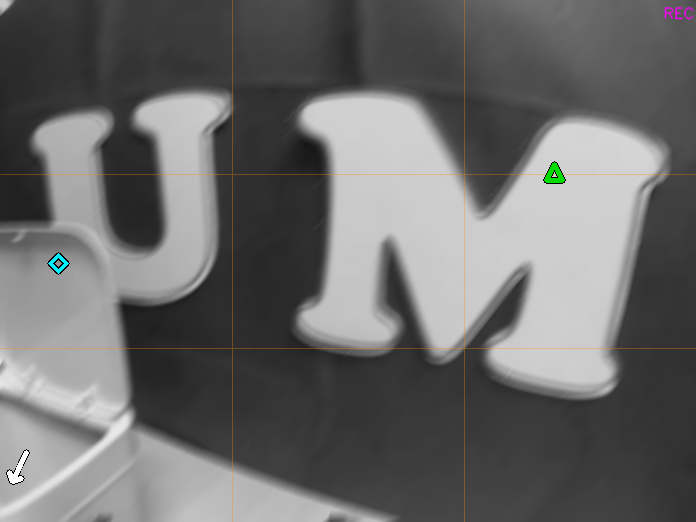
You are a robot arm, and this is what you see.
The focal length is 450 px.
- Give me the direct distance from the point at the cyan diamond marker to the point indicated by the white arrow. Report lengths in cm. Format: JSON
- {"value_cm": 34.9}
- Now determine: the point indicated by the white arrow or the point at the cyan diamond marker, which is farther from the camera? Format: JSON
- {"value": "point indicated by the white arrow"}
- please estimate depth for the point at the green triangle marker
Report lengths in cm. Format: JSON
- {"value_cm": 36.0}
